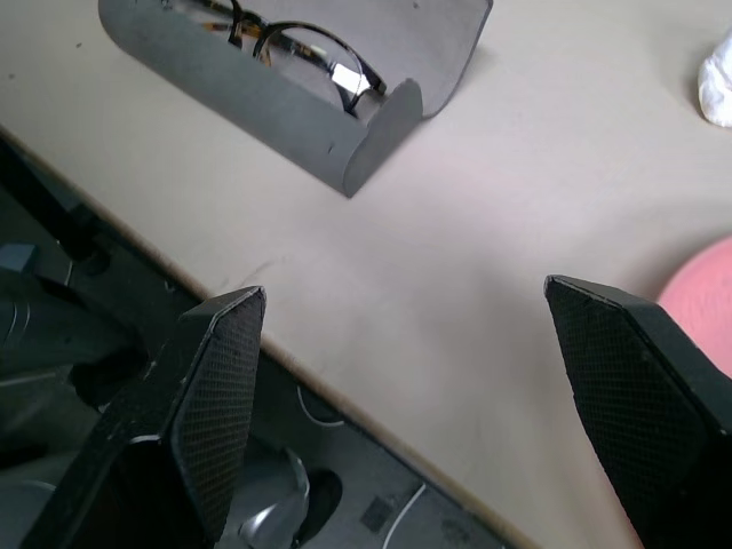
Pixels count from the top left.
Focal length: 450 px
Q1. Depth to the spot at pixel (458, 317), please. In centimetres, please.
A1. The depth of the spot at pixel (458, 317) is 17.8 centimetres.

Q2. Give the range difference of the spot at pixel (223, 291) relative to the spot at pixel (586, 370). In centimetres, please.
A2. The spot at pixel (223, 291) is farther from the camera than the spot at pixel (586, 370) by 9.5 centimetres.

Q3. Let me know how far beyond the spot at pixel (593, 254) the spot at pixel (667, 74) sits along the viewing direction. In centimetres, please.
A3. How much farther the spot at pixel (667, 74) is than the spot at pixel (593, 254) from the camera: 6.2 centimetres.

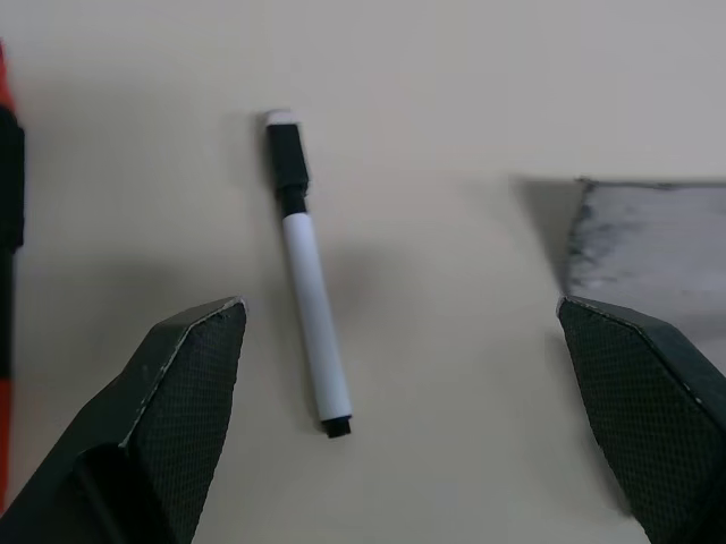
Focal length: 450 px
Q4. Depth to the spot at pixel (576, 226), please. In centimetres, please.
A4. The depth of the spot at pixel (576, 226) is 17.4 centimetres.

Q5. Let me know how far beyond the spot at pixel (309, 203) the spot at pixel (653, 279) sits along the viewing direction. In centimetres, please.
A5. How much farther the spot at pixel (653, 279) is than the spot at pixel (309, 203) from the camera: 2.8 centimetres.

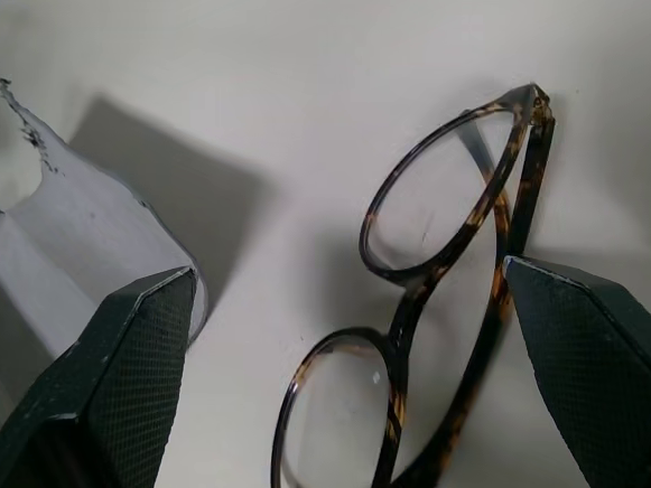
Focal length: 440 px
Q6. Depth to the spot at pixel (338, 195), please. In centimetres, please.
A6. The depth of the spot at pixel (338, 195) is 15.1 centimetres.

